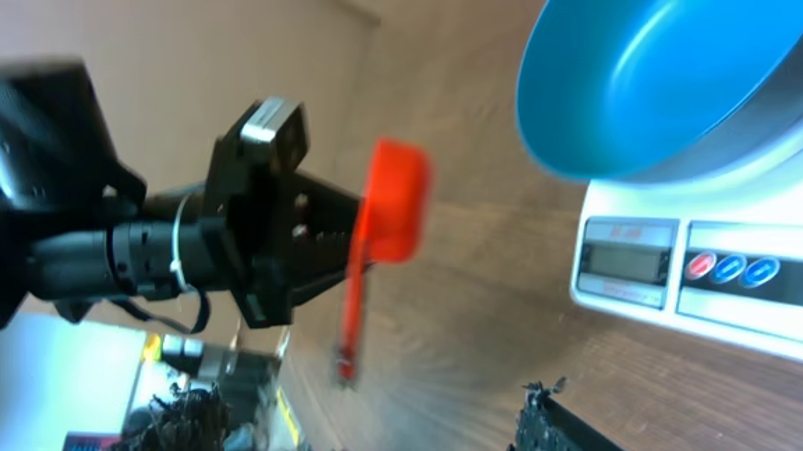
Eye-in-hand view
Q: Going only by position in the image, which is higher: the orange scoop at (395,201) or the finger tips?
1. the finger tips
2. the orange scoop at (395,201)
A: 2
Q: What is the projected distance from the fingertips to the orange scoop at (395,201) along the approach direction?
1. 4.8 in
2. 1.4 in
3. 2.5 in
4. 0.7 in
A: 1
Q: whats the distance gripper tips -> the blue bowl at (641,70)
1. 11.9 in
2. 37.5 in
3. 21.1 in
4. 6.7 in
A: 1
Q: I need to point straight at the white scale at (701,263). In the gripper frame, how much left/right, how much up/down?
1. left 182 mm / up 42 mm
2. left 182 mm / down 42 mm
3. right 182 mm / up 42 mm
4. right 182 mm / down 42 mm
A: 4
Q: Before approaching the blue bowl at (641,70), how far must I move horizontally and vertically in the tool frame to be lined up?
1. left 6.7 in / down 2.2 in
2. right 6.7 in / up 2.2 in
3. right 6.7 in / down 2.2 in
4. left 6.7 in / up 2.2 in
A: 2
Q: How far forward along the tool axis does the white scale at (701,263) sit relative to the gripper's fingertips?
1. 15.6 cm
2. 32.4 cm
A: 1
